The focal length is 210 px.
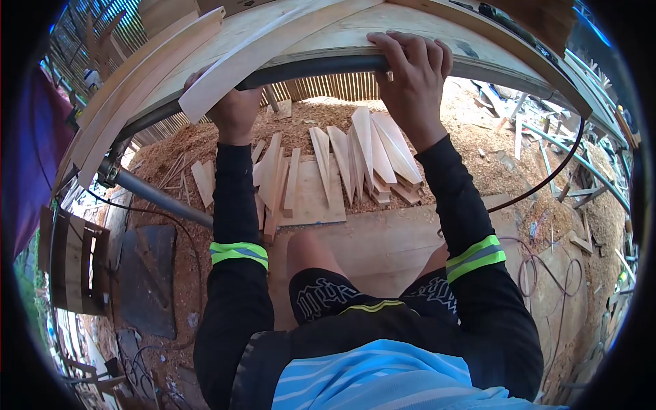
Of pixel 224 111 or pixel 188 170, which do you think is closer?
pixel 224 111

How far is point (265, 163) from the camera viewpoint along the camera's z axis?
3.624 feet

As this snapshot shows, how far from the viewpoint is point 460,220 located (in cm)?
27.8

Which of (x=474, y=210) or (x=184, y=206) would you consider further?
(x=184, y=206)

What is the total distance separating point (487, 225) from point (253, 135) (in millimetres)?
1424

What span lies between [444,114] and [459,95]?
0.660m

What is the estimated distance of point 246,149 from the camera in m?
0.328

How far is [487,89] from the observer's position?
4.997 feet

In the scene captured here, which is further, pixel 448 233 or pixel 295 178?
pixel 295 178

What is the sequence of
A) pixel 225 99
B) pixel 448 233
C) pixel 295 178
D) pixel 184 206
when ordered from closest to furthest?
1. pixel 225 99
2. pixel 448 233
3. pixel 184 206
4. pixel 295 178

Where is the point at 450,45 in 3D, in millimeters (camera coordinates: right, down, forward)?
(170, -205, 190)

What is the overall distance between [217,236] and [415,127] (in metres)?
0.381

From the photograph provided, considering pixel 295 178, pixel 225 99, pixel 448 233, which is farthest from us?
pixel 295 178

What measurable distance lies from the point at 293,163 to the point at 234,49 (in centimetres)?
100.0

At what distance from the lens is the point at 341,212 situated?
1.019 m

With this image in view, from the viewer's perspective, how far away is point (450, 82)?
1.595 m

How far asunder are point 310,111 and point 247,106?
1219 millimetres

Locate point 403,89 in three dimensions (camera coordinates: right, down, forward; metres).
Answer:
(0.091, -0.125, 0.208)

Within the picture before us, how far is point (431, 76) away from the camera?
0.645 feet

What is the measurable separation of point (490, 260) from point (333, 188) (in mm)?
881

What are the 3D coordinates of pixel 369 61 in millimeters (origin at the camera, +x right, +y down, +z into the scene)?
(59, -181, 235)

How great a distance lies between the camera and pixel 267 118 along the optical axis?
55.97 inches

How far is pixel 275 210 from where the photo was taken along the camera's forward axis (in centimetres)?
101.2
